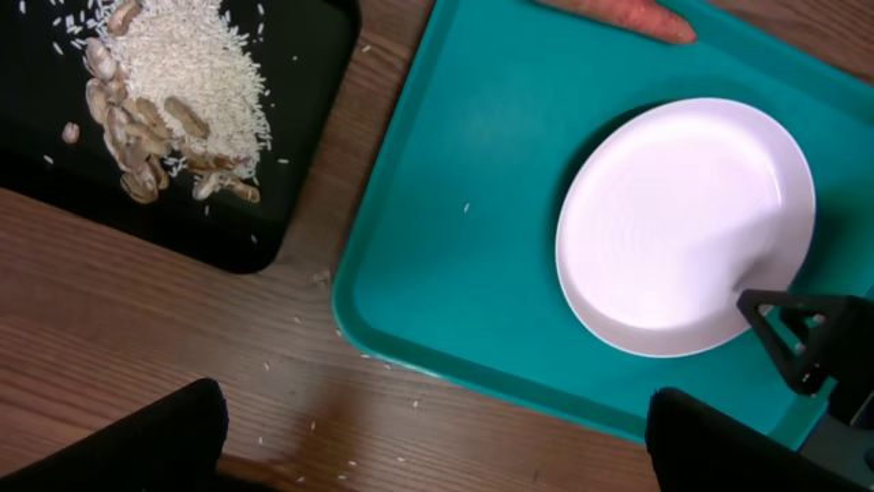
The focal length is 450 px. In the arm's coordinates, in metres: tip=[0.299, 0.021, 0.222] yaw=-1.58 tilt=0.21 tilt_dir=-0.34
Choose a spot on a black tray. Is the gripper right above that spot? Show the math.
Black tray: pixel (310, 26)
Where the gripper would land: (415, 214)
Offset right in the picture ~ -0.064 m
Offset up in the picture ~ 0.120 m
Picture right, in the arm's axes = (cos(yaw), sin(yaw)) = (cos(-1.58), sin(-1.58)) = (-0.009, -1.000)
Picture up, in the arm's axes = (-sin(yaw), cos(yaw)) = (1.000, -0.009)
Move = offset right * picture right + offset up * picture up = -0.064 * (-0.009, -1.000) + 0.120 * (1.000, -0.009) = (0.121, 0.063) m
Target = tip + move = (0.299, 0.021) + (0.121, 0.063) = (0.420, 0.084) m
Distance to move = sqrt(0.121**2 + 0.063**2) = 0.136 m
Lined up (within 0.02 m)? 0.136 >= 0.02, so no
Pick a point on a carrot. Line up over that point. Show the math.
Carrot: pixel (660, 26)
Where the gripper would land: (415, 214)
Offset right in the picture ~ 0.154 m
Offset up in the picture ~ 0.121 m
Picture right, in the arm's axes = (cos(yaw), sin(yaw)) = (cos(-1.58), sin(-1.58)) = (-0.009, -1.000)
Picture up, in the arm's axes = (-sin(yaw), cos(yaw)) = (1.000, -0.009)
Move = offset right * picture right + offset up * picture up = 0.154 * (-0.009, -1.000) + 0.121 * (1.000, -0.009) = (0.120, -0.155) m
Target = tip + move = (0.299, 0.021) + (0.120, -0.155) = (0.419, -0.134) m
Distance to move = sqrt(0.120**2 + (-0.155)**2) = 0.196 m
Lined up before the move (within 0.02 m)? 0.196 >= 0.02, so no
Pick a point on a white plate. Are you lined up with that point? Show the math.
White plate: pixel (690, 209)
Where the gripper would land: (415, 214)
Offset right in the picture ~ 0.201 m
Offset up in the picture ~ 0.003 m
Picture right, in the arm's axes = (cos(yaw), sin(yaw)) = (cos(-1.58), sin(-1.58)) = (-0.009, -1.000)
Picture up, in the arm's axes = (-sin(yaw), cos(yaw)) = (1.000, -0.009)
Move = offset right * picture right + offset up * picture up = 0.201 * (-0.009, -1.000) + 0.003 * (1.000, -0.009) = (0.001, -0.201) m
Target = tip + move = (0.299, 0.021) + (0.001, -0.201) = (0.300, -0.180) m
Distance to move = sqrt(0.001**2 + (-0.201)**2) = 0.201 m
Lined up (within 0.02 m)? 0.201 >= 0.02, so no
